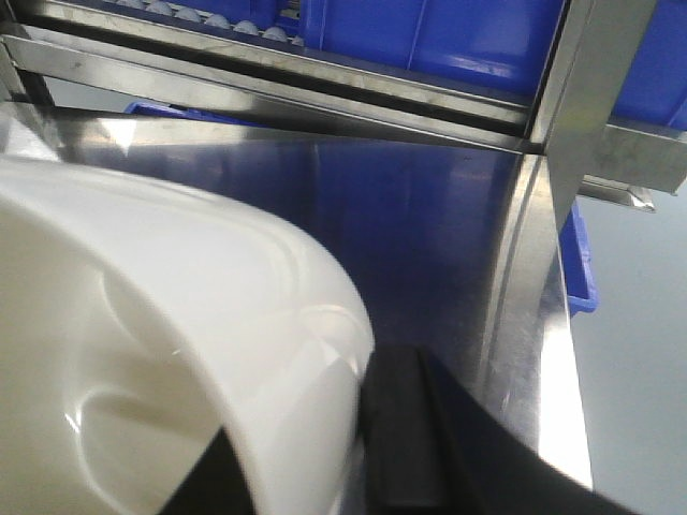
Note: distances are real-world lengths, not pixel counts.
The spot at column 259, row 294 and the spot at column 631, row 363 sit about 50.4 inches from each other.
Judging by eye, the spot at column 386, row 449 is 3.3 inches from the camera.
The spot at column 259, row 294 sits 3.5 inches from the camera.
